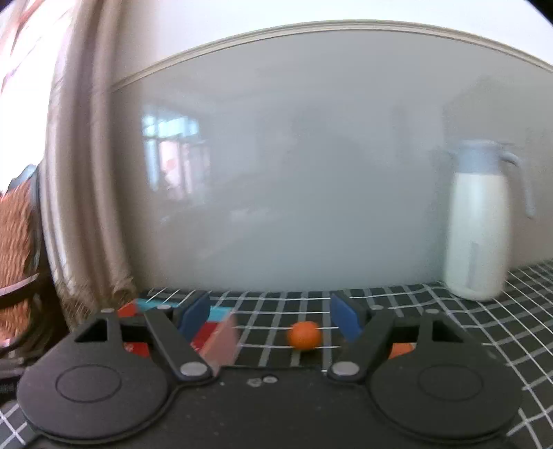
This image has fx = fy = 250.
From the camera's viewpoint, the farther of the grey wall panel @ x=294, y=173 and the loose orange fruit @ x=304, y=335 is the grey wall panel.
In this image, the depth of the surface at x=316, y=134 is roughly 17.7 in.
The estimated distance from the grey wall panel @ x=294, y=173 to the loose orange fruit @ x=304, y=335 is 11.7 in.
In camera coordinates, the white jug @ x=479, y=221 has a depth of 12.0 in.
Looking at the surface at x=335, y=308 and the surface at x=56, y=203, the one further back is the surface at x=56, y=203.
